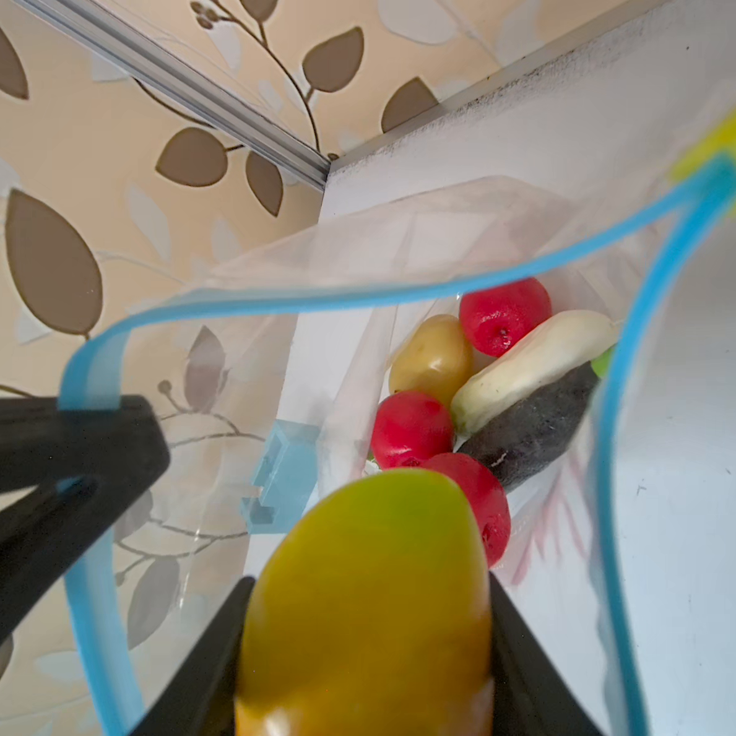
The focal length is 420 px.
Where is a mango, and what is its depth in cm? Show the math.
Location: (366, 611)
Opposite edges: (249, 605), (490, 605)
Apparent size = 490 - 249 = 241 px
True size ≈ 4.4 cm
Depth = focal length · true size / apparent size = 420 · 4.4 / 241 = 7.7 cm
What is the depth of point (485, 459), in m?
0.259
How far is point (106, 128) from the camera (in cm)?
49.8
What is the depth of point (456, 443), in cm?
28.9
